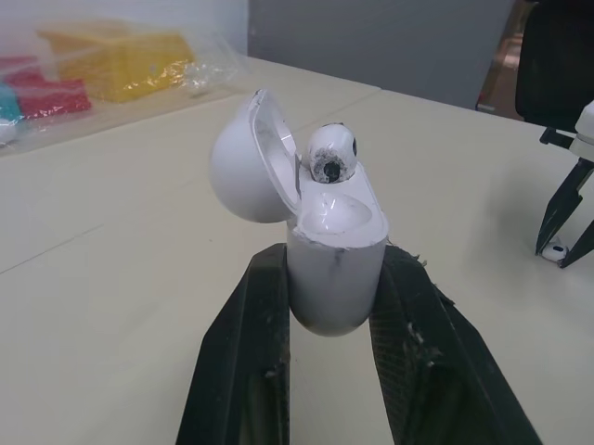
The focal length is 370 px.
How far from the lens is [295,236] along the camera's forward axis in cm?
6.9

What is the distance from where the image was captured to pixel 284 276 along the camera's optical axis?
7.3cm

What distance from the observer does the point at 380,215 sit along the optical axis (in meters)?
0.072

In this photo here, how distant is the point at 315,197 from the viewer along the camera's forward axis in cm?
7.3

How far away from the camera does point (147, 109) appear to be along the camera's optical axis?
1.481ft

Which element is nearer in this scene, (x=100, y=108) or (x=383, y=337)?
(x=383, y=337)

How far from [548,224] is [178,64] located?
1.643ft

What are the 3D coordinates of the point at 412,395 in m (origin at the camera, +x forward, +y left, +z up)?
(0.063, -0.021, -0.031)

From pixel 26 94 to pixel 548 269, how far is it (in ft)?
1.722

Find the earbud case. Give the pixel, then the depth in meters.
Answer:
[334,278], 0.070 meters

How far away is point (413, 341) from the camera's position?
6.2cm

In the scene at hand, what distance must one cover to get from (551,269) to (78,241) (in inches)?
12.89

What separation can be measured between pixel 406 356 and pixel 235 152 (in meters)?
0.048

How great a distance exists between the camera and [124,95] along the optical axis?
465mm

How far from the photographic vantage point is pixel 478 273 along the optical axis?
24.1 centimetres

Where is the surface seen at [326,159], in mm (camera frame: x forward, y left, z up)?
(74, -6, 13)

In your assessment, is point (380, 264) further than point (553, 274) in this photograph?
No

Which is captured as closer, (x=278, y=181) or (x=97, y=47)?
(x=278, y=181)
